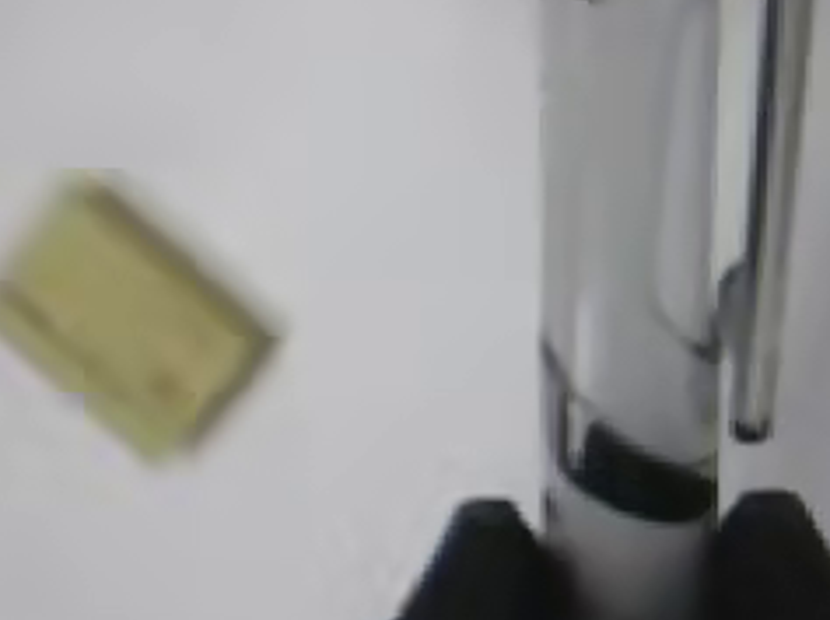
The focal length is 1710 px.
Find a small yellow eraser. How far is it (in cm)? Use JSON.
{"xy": [103, 302], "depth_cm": 22.2}
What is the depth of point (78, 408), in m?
0.232
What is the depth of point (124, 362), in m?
0.225
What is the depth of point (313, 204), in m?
0.226
